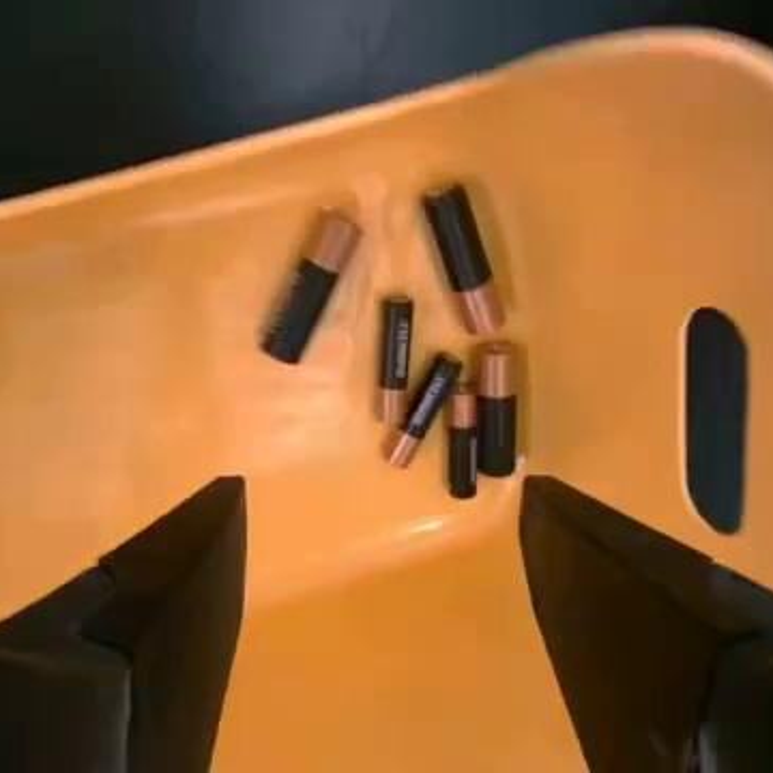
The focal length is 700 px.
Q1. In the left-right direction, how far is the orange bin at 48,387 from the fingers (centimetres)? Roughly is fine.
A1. 9 centimetres to the left

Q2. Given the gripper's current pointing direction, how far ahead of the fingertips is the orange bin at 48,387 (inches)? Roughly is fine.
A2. 4 inches

